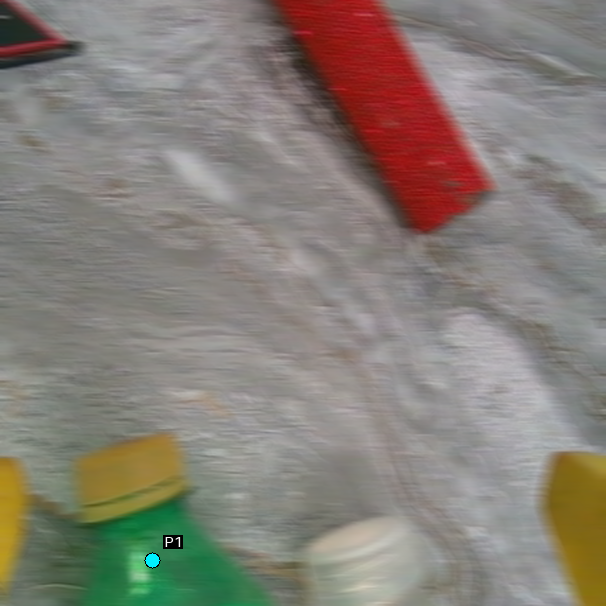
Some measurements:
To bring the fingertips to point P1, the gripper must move 3.4 centimetres left, 5.2 centimetres down and 2.3 centimetres forward.
